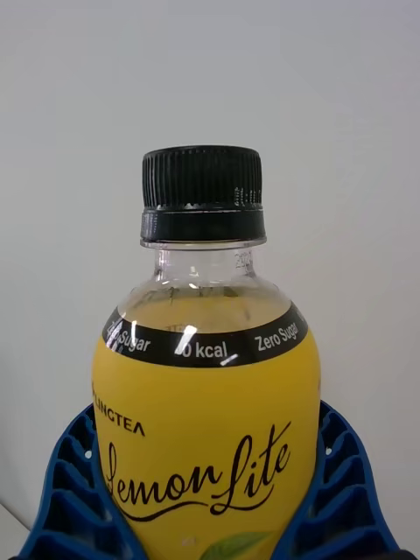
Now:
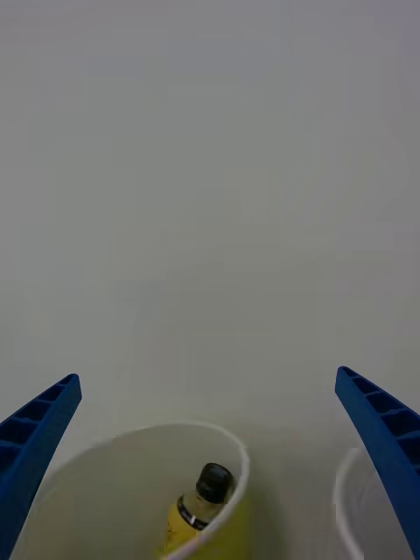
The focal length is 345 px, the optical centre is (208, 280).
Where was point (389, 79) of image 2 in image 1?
out of view
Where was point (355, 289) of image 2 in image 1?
out of view
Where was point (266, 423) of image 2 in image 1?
out of view
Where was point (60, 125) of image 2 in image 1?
out of view
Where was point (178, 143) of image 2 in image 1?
out of view
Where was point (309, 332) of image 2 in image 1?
out of view
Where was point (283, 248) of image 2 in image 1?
out of view
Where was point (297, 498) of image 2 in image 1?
out of view
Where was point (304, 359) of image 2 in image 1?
out of view
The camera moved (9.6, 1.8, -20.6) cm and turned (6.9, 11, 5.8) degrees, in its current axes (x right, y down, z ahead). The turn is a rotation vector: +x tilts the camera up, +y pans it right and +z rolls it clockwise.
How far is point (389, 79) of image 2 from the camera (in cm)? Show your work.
Match in image 1: out of view, so can't triangulate
Depth ~ 29.3 cm
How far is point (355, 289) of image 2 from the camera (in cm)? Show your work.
Match in image 1: out of view, so can't triangulate
Depth ~ 30.7 cm
